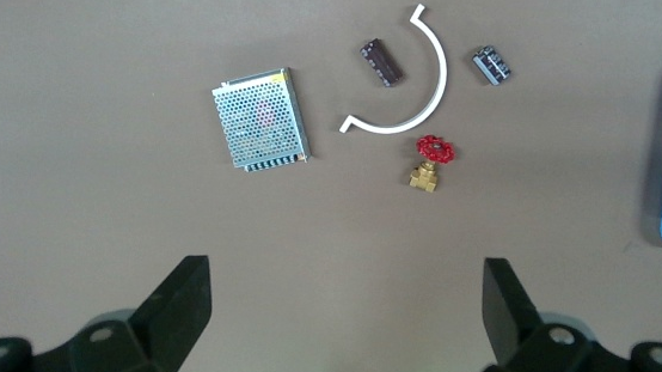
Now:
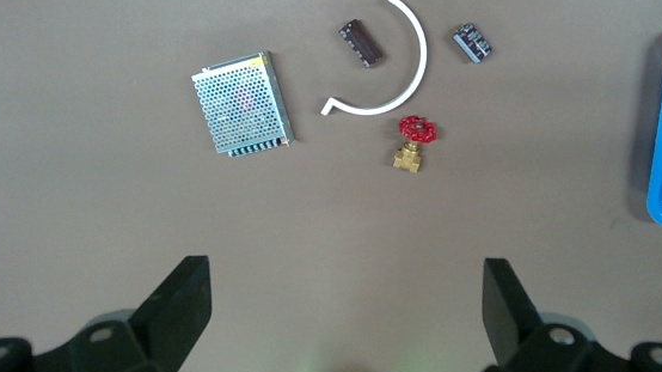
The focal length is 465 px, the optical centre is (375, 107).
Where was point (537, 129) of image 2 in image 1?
[552, 152]
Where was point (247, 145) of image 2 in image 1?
[264, 160]
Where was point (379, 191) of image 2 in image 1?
[394, 210]
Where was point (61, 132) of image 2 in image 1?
[77, 142]
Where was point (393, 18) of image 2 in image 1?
[414, 38]
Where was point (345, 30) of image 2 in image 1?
[367, 49]
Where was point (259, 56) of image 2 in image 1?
[281, 72]
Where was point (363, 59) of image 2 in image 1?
[384, 78]
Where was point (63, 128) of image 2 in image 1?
[80, 138]
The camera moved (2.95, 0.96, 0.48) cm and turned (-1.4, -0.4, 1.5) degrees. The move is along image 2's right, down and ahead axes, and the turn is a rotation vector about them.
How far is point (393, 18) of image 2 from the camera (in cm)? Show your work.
In image 1: (414, 38)
Lens distortion: small
Without the rotation = (414, 38) rotated by (1.4, 0.4, -1.5) degrees = (415, 25)
Parallax in x = 415 − 393 = 22 px
Pixels from centre = 415 − 375 = 40 px
Depth = (focal length × move right − pixels from centre × move ahead) / parallax = (465 × 2.95 − 40 × 0.48) / 22 = (1371.75 − 19.2) / 22 = 1352.55 / 22 = 61.5 cm
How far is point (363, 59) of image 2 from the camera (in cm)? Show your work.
In image 1: (384, 78)
Lens distortion: small
Without the rotation = (384, 78) rotated by (1.4, 0.4, -1.5) degrees = (386, 66)
Parallax in x = 386 − 363 = 23 px
Pixels from centre = 386 − 375 = 11 px
Depth = (focal length × move right − pixels from centre × move ahead) / parallax = (465 × 2.95 − 11 × 0.48) / 23 = (1371.75 − 5.28) / 23 = 1366.47 / 23 = 59.4 cm
